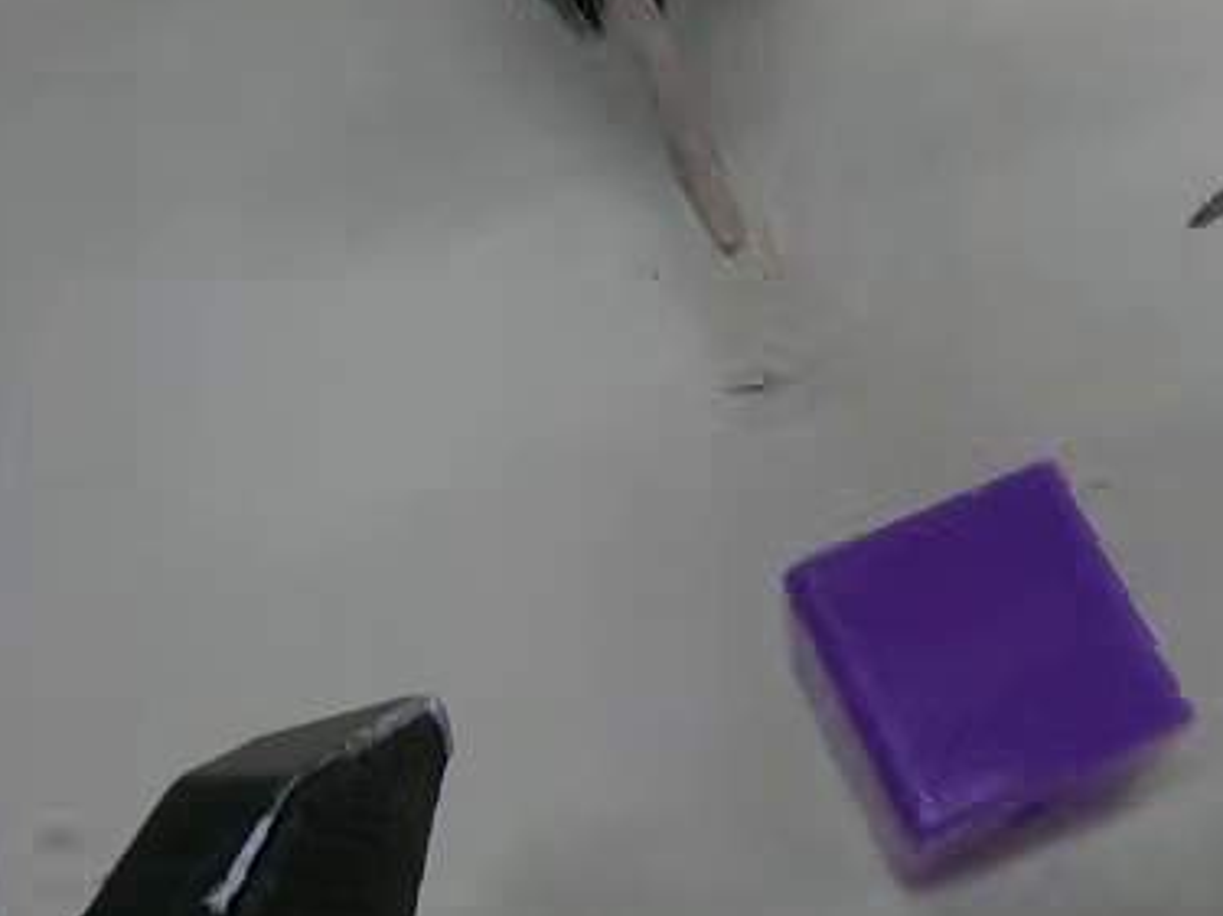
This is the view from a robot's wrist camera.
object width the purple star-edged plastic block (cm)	3.1
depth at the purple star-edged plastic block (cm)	11.9
